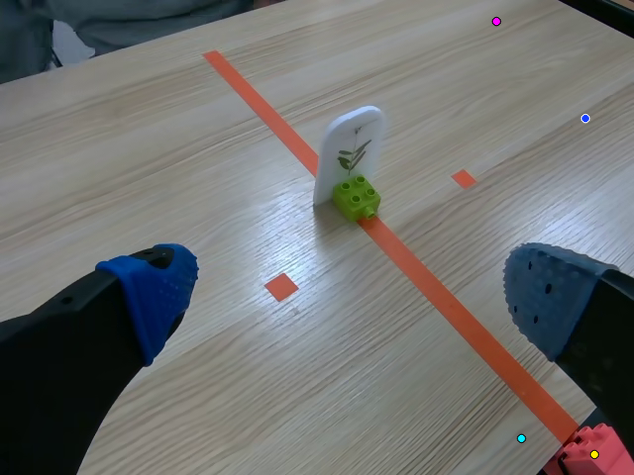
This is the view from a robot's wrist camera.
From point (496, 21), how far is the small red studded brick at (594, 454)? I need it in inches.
Around 21.1 inches.
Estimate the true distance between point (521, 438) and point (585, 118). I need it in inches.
Around 14.4 inches.
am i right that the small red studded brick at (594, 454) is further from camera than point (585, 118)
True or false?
False.
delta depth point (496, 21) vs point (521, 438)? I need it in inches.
Around 10.6 inches.
